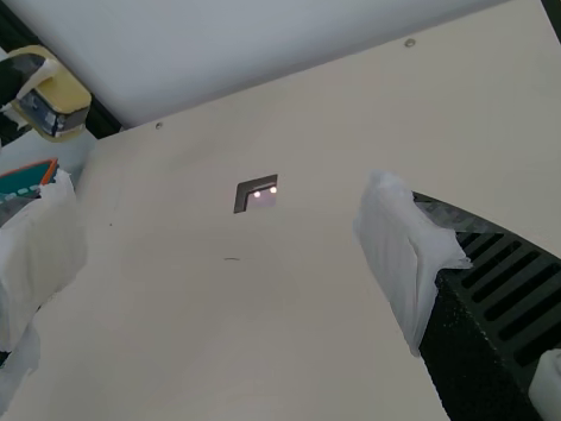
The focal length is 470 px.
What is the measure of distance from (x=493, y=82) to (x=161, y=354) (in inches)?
19.92

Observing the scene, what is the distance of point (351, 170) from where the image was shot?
0.578 m

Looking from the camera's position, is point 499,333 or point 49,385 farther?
point 49,385

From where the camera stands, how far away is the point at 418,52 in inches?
24.96

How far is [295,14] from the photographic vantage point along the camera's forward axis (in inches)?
27.95

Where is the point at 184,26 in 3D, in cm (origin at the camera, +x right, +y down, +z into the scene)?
(-15.5, -29.8, 74.2)

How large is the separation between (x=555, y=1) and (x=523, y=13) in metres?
0.035

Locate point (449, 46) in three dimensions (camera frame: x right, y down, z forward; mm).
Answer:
(218, -212, 615)

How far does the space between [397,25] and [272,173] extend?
303 millimetres

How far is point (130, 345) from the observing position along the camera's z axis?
58.0cm

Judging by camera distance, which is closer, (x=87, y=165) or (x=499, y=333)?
(x=499, y=333)

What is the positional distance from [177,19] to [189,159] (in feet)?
0.744

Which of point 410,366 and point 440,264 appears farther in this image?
point 410,366

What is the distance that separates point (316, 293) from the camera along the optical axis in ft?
1.668

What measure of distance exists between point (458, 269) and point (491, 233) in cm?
1.1

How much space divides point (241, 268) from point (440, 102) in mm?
312

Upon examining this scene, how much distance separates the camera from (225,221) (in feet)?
2.049

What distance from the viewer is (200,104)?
869 mm

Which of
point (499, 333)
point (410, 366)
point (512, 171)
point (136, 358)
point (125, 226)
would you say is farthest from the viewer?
point (125, 226)

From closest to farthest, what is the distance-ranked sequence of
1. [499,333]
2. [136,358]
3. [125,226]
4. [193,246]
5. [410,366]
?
1. [499,333]
2. [410,366]
3. [136,358]
4. [193,246]
5. [125,226]

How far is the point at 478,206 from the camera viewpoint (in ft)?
1.584

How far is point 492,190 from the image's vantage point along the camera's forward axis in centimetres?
48.5

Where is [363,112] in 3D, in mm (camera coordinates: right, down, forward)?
(107, -129, 621)
